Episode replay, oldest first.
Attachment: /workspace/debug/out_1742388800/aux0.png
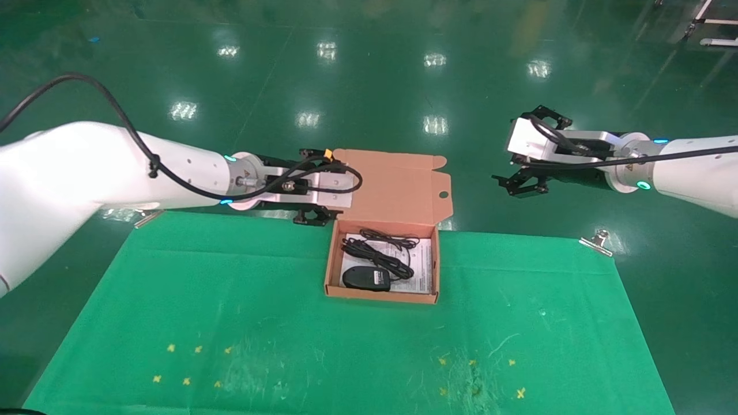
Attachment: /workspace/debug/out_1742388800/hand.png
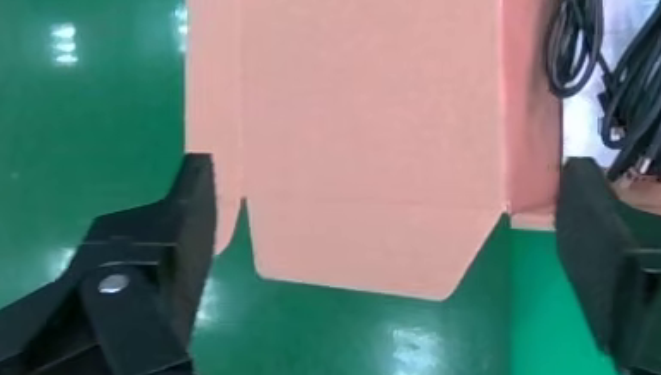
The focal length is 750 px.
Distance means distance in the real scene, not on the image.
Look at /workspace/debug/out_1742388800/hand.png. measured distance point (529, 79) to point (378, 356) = 206 mm.
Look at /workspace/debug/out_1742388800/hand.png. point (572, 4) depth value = 348 mm.
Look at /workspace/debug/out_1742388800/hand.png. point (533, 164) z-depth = 359 mm.
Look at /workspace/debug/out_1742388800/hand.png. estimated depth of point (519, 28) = 351 mm.
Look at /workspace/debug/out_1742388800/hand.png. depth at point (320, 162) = 415 mm.
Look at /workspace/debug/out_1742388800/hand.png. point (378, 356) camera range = 472 mm.
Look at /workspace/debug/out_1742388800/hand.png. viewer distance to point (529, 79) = 356 mm.
